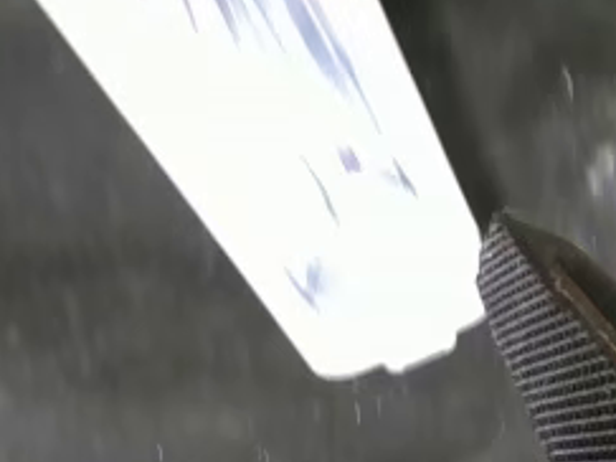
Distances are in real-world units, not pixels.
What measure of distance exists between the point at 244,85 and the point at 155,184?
0.026 meters

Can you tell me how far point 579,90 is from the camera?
14.6 cm

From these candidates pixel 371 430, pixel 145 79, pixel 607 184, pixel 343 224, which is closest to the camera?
pixel 145 79

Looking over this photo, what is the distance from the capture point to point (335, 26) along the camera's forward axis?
11.8cm

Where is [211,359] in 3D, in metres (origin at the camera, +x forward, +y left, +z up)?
(0.167, 0.020, -0.026)

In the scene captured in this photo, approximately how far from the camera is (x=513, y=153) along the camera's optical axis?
15.1 cm

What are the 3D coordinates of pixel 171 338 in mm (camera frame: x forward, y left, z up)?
(160, 27, -21)

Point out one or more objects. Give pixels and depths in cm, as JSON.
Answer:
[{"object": "case", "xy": [201, 36], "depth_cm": 11.1}]

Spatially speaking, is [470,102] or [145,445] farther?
[145,445]

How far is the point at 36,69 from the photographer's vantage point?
0.115 m

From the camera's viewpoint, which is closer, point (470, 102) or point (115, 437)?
point (470, 102)

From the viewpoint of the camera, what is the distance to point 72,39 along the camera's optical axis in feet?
0.345

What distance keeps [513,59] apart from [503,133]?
0.014m

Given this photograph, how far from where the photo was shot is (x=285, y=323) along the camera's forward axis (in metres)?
0.153

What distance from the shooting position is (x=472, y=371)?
0.629 ft

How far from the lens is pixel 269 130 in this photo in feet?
0.410

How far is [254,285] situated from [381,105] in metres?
0.038

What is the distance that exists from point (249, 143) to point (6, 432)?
0.089 meters
